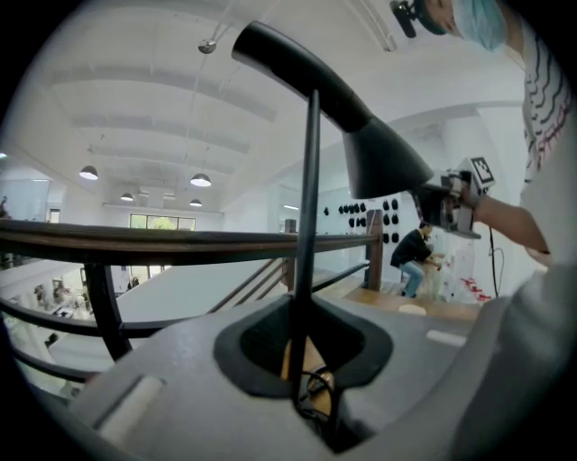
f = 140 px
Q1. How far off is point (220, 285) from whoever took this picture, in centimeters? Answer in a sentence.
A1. From the lens, point (220, 285) is about 155.3 centimeters away.

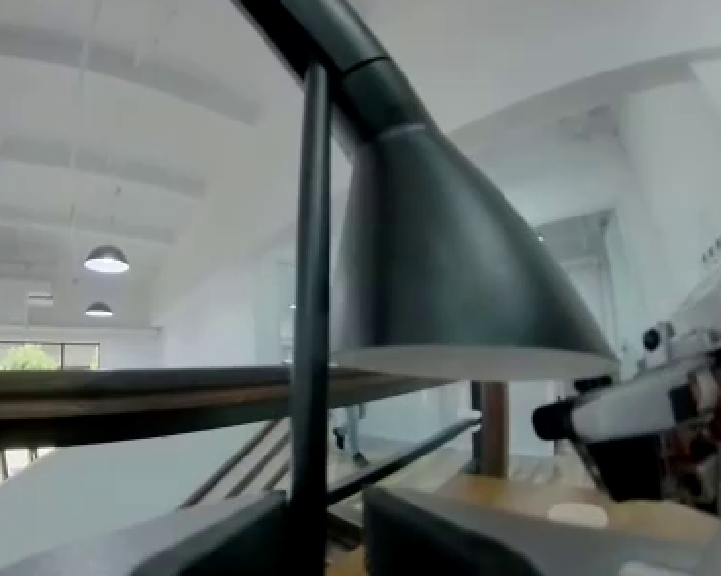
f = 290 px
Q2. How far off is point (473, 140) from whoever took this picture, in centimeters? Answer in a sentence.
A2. From the lens, point (473, 140) is about 182.5 centimeters away.

